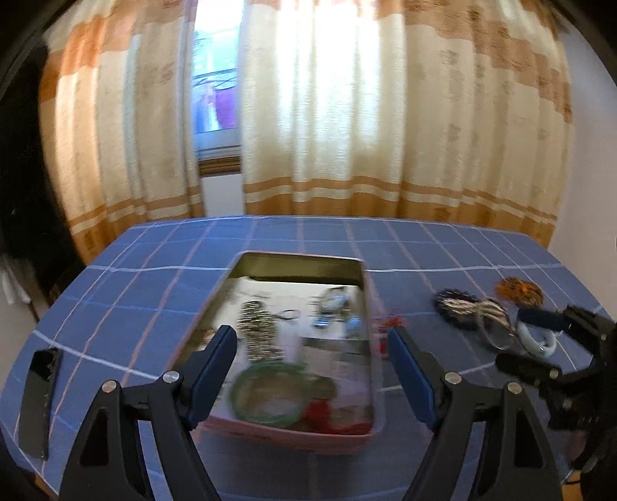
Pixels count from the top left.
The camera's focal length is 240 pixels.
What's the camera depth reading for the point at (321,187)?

30.1 in

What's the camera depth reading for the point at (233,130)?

30.4 in

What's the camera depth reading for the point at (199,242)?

15.2 in

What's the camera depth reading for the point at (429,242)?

16.3 in

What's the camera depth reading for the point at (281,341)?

8.7 in

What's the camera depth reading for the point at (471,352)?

7.9 in

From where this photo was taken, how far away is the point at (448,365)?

7.6 in

